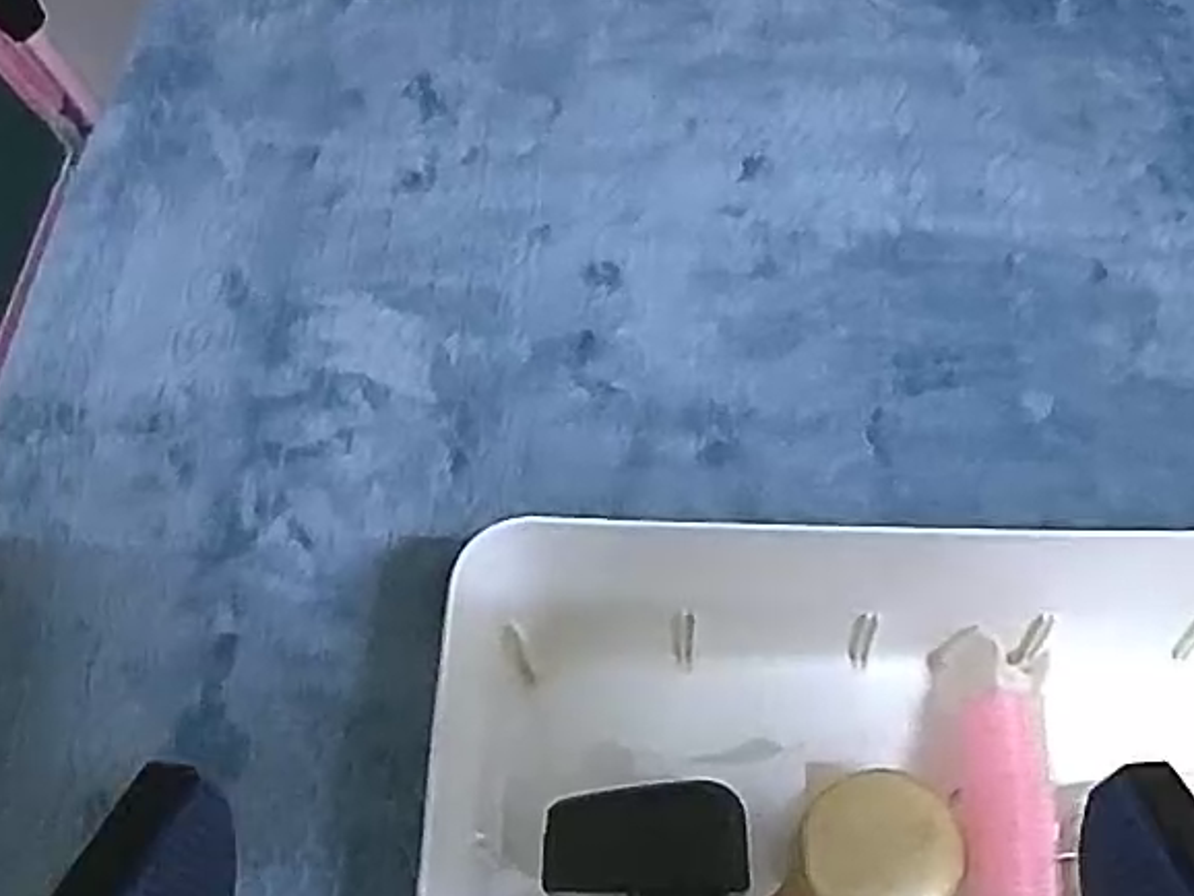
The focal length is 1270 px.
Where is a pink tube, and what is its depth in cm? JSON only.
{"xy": [996, 818], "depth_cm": 36.1}
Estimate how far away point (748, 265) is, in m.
0.517
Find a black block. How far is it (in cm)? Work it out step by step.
Location: (645, 843)
Edge pixels: (542, 845), (746, 845)
Apparent span = 746 - 542 = 204 px
Physical span ~ 5.9 cm
Depth = focal length * physical span / apparent span = 1270 * 5.9 / 204 = 36.7 cm
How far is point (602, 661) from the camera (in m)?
0.420
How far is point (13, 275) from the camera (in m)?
0.683
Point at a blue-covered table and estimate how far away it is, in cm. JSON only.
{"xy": [765, 261], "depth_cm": 51.7}
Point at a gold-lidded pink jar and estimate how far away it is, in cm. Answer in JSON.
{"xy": [858, 890], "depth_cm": 35.2}
